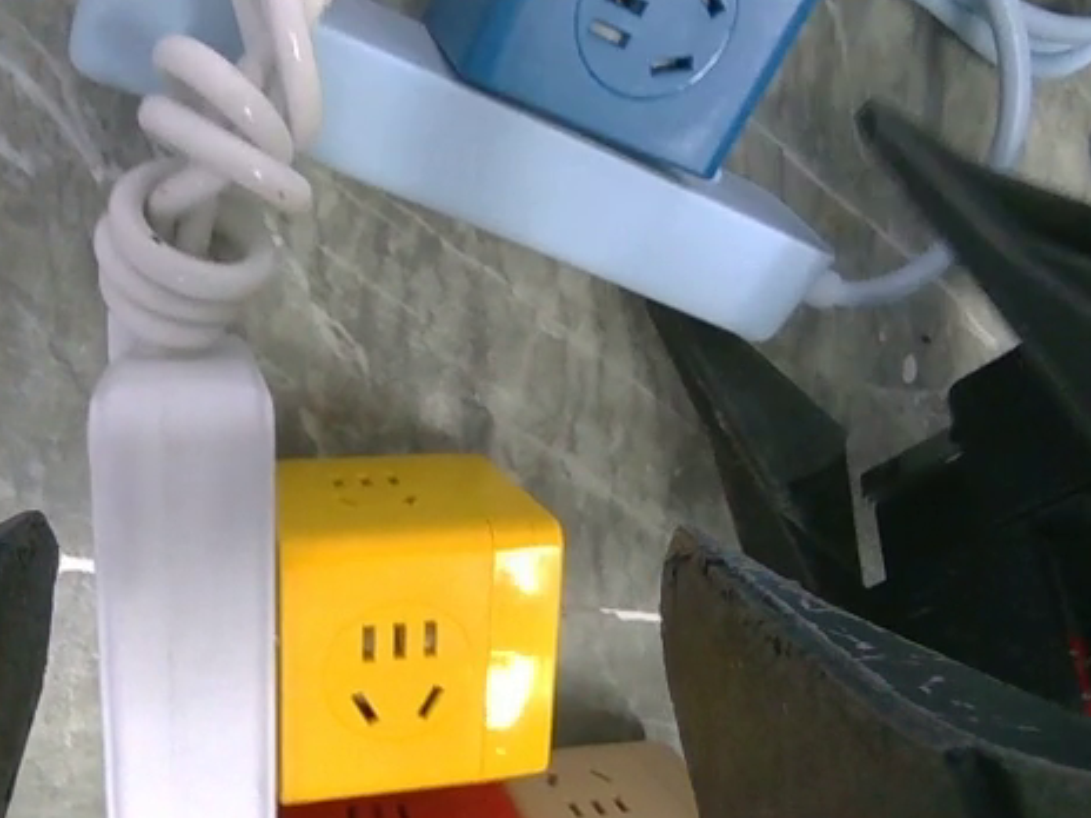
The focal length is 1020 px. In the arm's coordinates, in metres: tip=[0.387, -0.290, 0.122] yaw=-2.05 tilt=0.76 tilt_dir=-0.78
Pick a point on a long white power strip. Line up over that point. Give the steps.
Long white power strip: pixel (697, 240)
Spot straight below the gripper: (261, 424)
Error right in the picture ≈ 0.091 m
Error up in the picture ≈ 0.045 m
Picture right, in the arm's axes = (cos(yaw), sin(yaw)) = (cos(-2.05), sin(-2.05)) = (-0.461, -0.887)
Picture up, in the arm's axes = (-sin(yaw), cos(yaw)) = (0.887, -0.461)
Move = error right × picture right + error up × picture up = 0.091 × (-0.461, -0.887) + 0.045 × (0.887, -0.461) = (-0.002, -0.101) m
New position = tip + move = (0.387, -0.290) + (-0.002, -0.101) = (0.385, -0.391) m
Distance to move = √((-0.002)² + (-0.101)²) = 0.101 m
Lined up before the move (within 0.02 m)? 0.101 ≥ 0.02, so no
